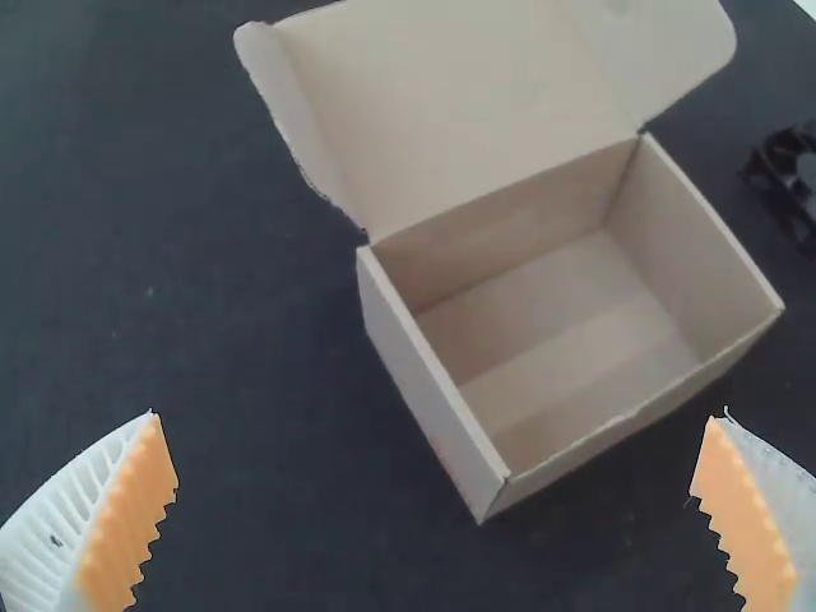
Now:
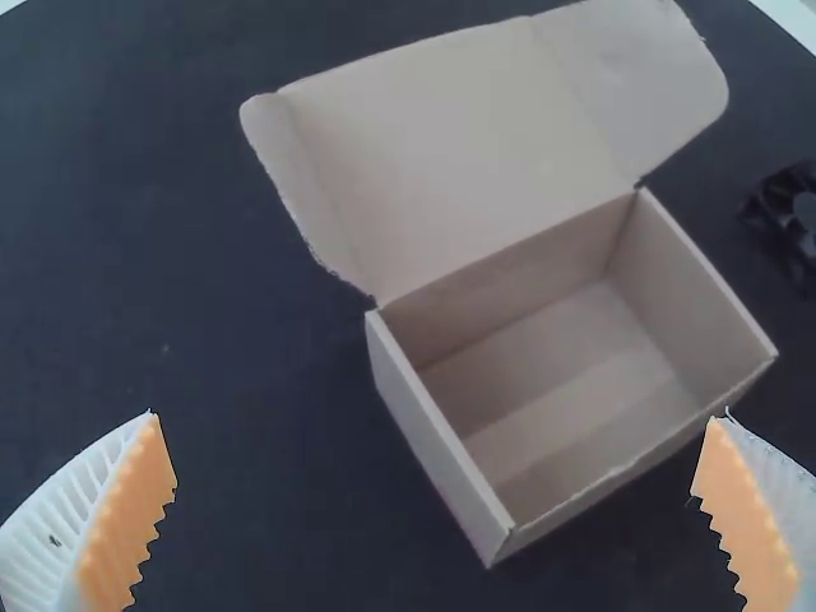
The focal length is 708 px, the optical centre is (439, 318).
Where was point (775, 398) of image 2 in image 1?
[778, 357]
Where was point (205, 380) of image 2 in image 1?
[192, 324]
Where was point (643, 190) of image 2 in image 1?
[646, 136]
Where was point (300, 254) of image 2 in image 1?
[292, 197]
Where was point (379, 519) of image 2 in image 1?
[368, 469]
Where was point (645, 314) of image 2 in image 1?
[647, 265]
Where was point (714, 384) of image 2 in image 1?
[717, 338]
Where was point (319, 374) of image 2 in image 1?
[309, 318]
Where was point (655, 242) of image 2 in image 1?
[659, 190]
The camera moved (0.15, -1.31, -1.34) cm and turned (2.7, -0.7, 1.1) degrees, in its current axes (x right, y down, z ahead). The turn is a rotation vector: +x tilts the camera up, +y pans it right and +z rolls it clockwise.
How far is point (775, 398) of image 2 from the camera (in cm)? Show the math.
In image 1: (778, 357)
Lens distortion: too large to triangulate
Estimated depth: about 41.4 cm
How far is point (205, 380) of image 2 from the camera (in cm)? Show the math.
In image 1: (192, 324)
Lens distortion: too large to triangulate
Estimated depth: about 41.0 cm
